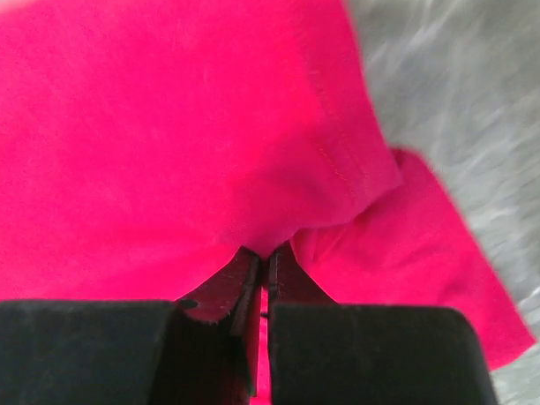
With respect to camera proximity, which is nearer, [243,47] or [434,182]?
[243,47]

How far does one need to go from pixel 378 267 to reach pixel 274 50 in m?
0.132

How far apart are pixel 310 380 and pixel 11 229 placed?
207 millimetres

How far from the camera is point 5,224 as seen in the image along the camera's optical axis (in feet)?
0.599

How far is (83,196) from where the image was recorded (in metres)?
0.180

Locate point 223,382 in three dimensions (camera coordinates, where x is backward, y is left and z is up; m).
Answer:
(-0.061, 0.008, -0.032)

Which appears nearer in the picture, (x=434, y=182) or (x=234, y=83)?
(x=234, y=83)

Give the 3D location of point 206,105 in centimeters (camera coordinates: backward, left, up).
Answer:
(-16.7, 3.1, 4.7)

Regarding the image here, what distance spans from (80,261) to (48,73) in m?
0.095

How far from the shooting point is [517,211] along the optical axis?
200 millimetres

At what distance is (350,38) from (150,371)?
17.0 cm

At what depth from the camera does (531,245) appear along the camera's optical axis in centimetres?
20.8

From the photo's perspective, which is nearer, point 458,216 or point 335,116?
point 335,116

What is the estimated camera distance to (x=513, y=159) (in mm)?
190

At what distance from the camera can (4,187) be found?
17.7 centimetres

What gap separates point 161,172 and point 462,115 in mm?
161

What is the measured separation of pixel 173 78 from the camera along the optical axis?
0.536 feet

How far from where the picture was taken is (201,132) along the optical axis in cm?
17.0

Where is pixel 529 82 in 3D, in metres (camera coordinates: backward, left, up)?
(-0.177, -0.138, 0.064)

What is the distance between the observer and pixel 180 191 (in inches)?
6.92

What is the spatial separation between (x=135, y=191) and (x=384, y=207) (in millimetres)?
134

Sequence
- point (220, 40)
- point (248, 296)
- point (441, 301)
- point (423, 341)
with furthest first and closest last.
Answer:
point (441, 301)
point (220, 40)
point (248, 296)
point (423, 341)

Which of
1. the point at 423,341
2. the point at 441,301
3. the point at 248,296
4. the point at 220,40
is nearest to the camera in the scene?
the point at 423,341
